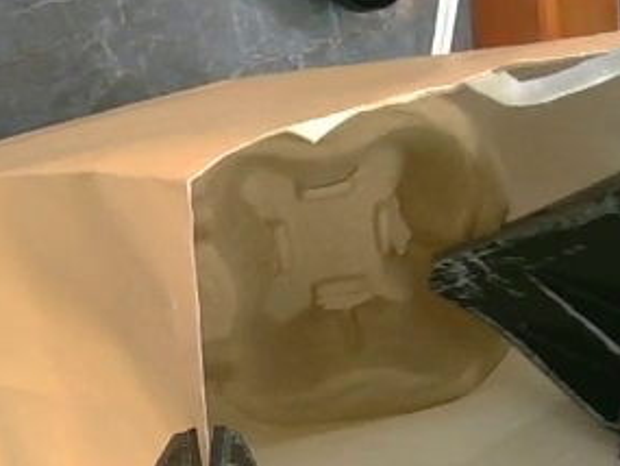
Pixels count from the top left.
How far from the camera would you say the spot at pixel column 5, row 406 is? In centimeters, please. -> 20.9 cm
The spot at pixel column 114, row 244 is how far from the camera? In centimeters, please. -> 14.3 cm
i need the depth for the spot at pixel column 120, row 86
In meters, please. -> 0.410 m
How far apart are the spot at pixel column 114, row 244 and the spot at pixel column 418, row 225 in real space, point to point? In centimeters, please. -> 16.5 cm
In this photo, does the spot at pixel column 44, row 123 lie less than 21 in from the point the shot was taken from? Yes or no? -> Yes
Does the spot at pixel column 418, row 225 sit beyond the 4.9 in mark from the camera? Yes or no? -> Yes
